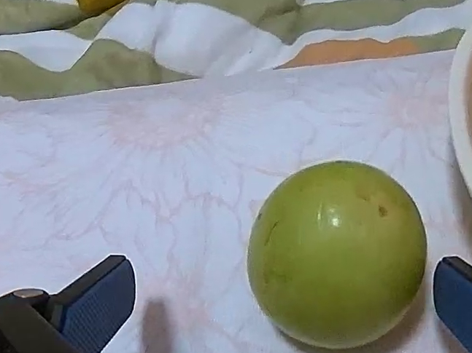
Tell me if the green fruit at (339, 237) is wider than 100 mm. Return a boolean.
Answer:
False
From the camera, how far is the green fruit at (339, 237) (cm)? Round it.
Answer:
14 cm
